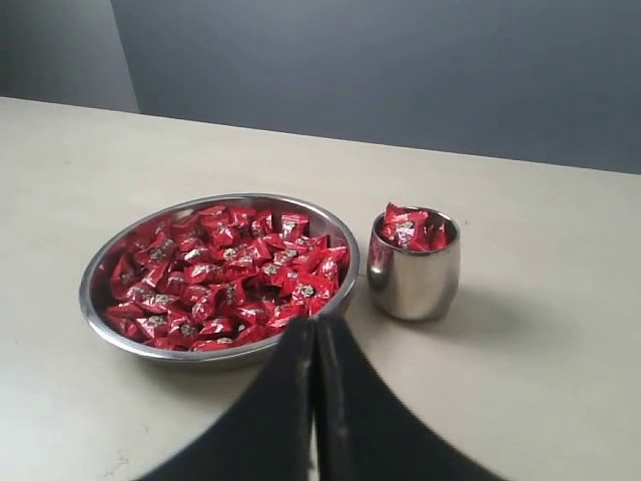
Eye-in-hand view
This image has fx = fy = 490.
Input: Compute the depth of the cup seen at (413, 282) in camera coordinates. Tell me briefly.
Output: Around 14.6 inches.
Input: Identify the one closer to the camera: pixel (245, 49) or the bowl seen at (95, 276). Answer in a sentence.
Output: The bowl seen at (95, 276) is nearer.
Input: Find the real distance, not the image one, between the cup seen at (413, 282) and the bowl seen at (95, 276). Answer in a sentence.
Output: My estimate is 10.3 inches.
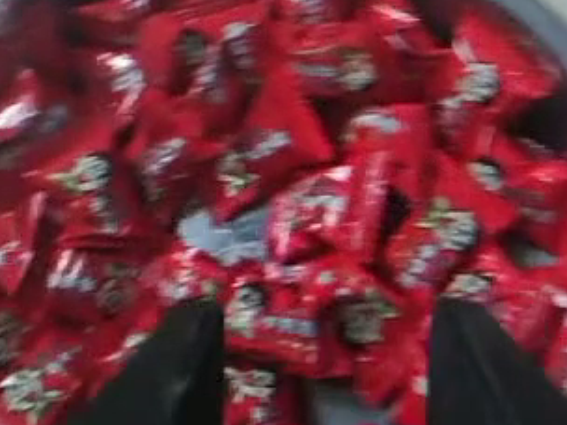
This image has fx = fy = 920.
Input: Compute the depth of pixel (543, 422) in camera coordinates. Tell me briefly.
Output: Around 3.4 inches.
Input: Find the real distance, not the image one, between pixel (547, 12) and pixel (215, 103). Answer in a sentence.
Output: My estimate is 3.6 inches.
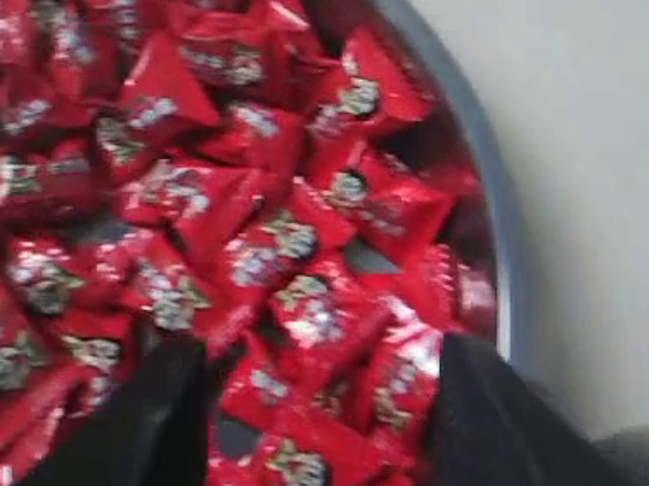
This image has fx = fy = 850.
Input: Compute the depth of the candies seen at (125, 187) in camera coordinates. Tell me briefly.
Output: Around 9.6 inches.
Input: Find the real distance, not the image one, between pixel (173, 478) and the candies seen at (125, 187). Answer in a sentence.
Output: My estimate is 6.1 inches.
